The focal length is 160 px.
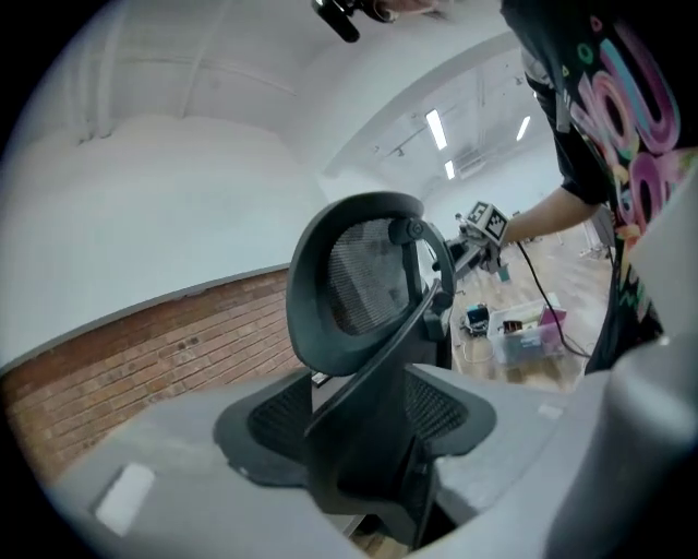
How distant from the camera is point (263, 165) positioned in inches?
44.85

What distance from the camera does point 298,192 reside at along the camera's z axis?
1348 millimetres

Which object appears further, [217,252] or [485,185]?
[485,185]

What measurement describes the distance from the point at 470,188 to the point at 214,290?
5.363 meters

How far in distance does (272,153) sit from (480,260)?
185.2 centimetres

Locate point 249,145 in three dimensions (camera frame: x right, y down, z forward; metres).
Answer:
(-0.924, -1.215, 1.075)

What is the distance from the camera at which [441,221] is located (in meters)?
4.083

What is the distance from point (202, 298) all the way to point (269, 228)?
0.616 meters

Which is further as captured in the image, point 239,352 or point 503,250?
point 239,352

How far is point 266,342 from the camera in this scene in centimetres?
86.0

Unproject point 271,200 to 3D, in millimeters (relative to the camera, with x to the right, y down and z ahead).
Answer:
(-622, -618, 1105)

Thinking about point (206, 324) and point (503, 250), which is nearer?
point (503, 250)

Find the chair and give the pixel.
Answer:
(365, 306)

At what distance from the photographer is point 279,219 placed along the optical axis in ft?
3.656

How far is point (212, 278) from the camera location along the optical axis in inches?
27.61

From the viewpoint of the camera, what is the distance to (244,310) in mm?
830

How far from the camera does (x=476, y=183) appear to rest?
3351 mm

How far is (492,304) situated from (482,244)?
228.2cm
